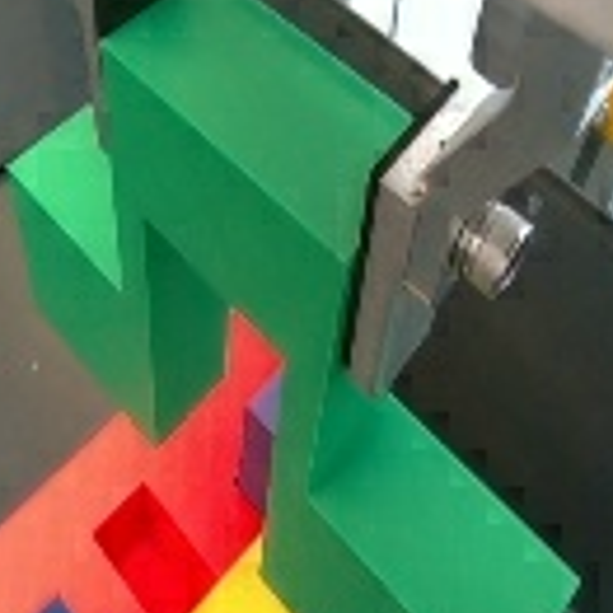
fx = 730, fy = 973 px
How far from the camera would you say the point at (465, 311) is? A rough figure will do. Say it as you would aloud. Forty-two centimetres.
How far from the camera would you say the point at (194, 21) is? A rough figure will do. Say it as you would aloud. Fifteen centimetres.
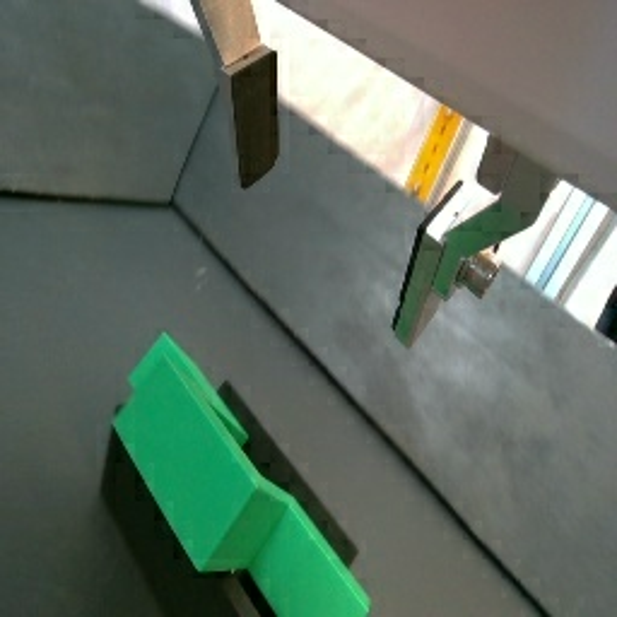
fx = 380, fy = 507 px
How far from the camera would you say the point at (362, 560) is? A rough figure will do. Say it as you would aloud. Twenty-six centimetres.
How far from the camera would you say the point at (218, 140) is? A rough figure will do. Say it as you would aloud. Fifty-four centimetres.
